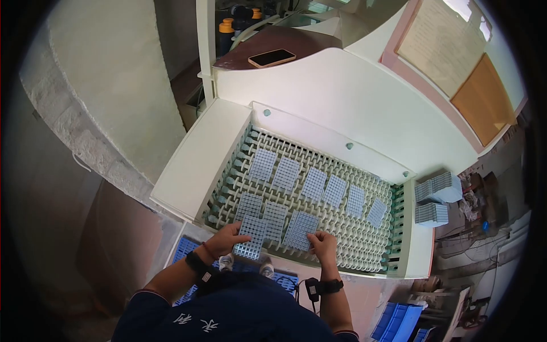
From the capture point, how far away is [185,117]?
1047mm

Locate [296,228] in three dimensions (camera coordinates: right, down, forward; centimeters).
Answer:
(8.4, 19.2, 50.1)

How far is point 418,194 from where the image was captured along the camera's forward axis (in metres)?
0.51

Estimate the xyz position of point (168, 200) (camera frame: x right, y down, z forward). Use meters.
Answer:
(-0.265, 0.093, 0.400)

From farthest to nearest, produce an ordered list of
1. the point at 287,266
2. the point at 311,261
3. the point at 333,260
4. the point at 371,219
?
1. the point at 287,266
2. the point at 371,219
3. the point at 311,261
4. the point at 333,260

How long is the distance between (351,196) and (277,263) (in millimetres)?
986

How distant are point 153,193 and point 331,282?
530 millimetres

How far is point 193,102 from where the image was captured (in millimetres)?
1005

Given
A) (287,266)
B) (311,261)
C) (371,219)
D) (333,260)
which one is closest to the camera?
(333,260)

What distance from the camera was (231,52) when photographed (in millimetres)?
539

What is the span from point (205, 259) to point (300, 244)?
10.72 inches

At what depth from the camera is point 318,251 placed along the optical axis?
1.391 ft

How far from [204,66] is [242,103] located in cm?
20.8

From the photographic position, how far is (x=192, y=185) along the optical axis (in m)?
0.43

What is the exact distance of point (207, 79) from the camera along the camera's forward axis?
57.0 cm

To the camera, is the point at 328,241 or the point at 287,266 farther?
the point at 287,266

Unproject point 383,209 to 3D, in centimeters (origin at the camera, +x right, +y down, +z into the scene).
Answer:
(46.4, 17.8, 58.1)

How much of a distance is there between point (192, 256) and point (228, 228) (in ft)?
0.41

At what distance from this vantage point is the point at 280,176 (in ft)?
1.91

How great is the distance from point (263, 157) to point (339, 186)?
0.956 feet

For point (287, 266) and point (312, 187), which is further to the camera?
point (287, 266)

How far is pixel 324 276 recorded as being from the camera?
0.39 metres
